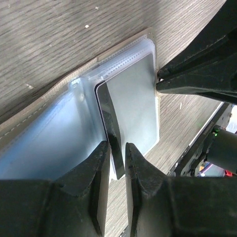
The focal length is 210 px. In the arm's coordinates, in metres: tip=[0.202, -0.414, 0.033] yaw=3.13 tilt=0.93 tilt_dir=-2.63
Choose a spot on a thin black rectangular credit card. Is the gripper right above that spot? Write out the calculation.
Thin black rectangular credit card: at (109, 113)
Spot straight below the gripper: (116, 145)
Offset right in the picture ~ -0.005 m
Offset up in the picture ~ 0.027 m
Picture right, in the arm's axes = (cos(yaw), sin(yaw)) = (cos(3.13), sin(3.13)) = (-1.000, 0.012)
Picture up, in the arm's axes = (-sin(yaw), cos(yaw)) = (-0.012, -1.000)
Move = offset right * picture right + offset up * picture up = -0.005 * (-1.000, 0.012) + 0.027 * (-0.012, -1.000) = (0.005, -0.027) m
New position = tip + move = (0.202, -0.414) + (0.005, -0.027) = (0.207, -0.441) m
Distance to move = sqrt(0.005**2 + (-0.027)**2) = 0.027 m
Lined up (within 0.02 m)? 0.027 >= 0.02, so no
